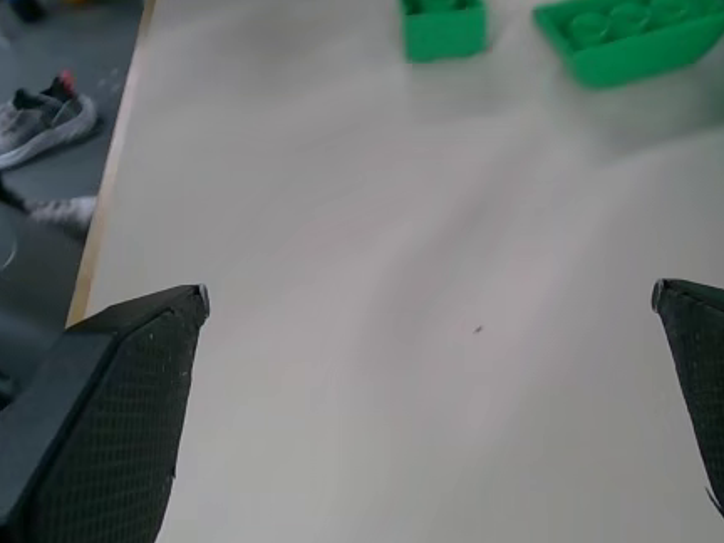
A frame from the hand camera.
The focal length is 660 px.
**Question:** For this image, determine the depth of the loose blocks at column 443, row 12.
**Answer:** 24.2 cm

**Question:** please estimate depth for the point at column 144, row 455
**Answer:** 7.9 cm

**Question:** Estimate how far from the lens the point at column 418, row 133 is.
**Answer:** 22.9 cm

